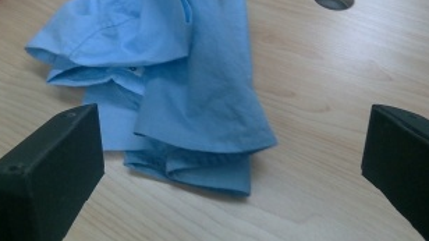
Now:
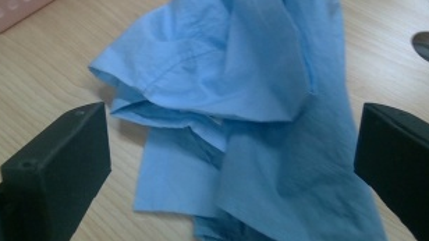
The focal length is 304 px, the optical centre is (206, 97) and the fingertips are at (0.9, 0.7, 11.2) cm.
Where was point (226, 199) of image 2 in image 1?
[142, 126]
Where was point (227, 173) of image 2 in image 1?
[144, 108]
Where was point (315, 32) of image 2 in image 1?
out of view
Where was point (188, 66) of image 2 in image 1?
[108, 33]
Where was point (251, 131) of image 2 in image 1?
[163, 74]
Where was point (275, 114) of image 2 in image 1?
[175, 54]
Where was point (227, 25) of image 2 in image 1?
out of view
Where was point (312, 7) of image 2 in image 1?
out of view
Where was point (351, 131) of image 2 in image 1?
[230, 52]
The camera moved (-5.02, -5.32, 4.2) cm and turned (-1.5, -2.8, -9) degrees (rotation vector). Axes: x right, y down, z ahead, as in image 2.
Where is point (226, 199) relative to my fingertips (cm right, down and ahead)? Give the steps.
Match in image 1: (142, 126)
Lens distortion: small
Without the rotation = (142, 126) rotated by (1.5, 2.8, 9) degrees = (154, 109)
Disparity in y = 109 − 199 = -90 px
Pixels from centre = 109 − 97 = 12 px
Depth = (focal length × move down − pixels from centre × move ahead) ÷ disparity = (304 × (-5.32) − 12 × 4.2) ÷ (-90) = (-1617.28 − 50.4) ÷ (-90) = -1667.68 ÷ (-90) = 18.5 cm
Right of the camera = (x − centre x) × depth ÷ focal length = (226 − 206) × 18.5 ÷ 304 = 1.2 cm
Down from the camera = (y − centre y) × depth ÷ focal length = (199 − 97) × 18.5 ÷ 304 = 6.2 cm
From the fingertips = (right, down, depth) − fingertips = (1.2, 6.2, 18.5) − (0.9, 0.7, 11.2) = (0.3, 5.5, 7.3) cm
Would closing now pinch that exact spot? no
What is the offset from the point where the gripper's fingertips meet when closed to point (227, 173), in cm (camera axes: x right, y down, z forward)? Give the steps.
Match in image 1: (144, 108)
Lens distortion: small
Without the rotation = (144, 108) rotated by (1.5, 2.8, 9) degrees = (159, 91)
Disparity in y = 91 − 173 = -82 px
Pixels from centre = 91 − 97 = -6 px
Depth = (focal length × move down − pixels from centre × move ahead) ÷ disparity = (304 × (-5.32) − (-6) × 4.2) ÷ (-82) = (-1617.28 − (-25.2)) ÷ (-82) = -1592.08 ÷ (-82) = 19.4 cm
Right of the camera = (x − centre x) × depth ÷ focal length = (227 − 206) × 19.4 ÷ 304 = 1.3 cm
Down from the camera = (y − centre y) × depth ÷ focal length = (173 − 97) × 19.4 ÷ 304 = 4.8 cm
From the fingertips = (right, down, depth) − fingertips = (1.3, 4.8, 19.4) − (0.9, 0.7, 11.2) = (0.4, 4.1, 8.2) cm
Would closing now pinch that exact spot? no
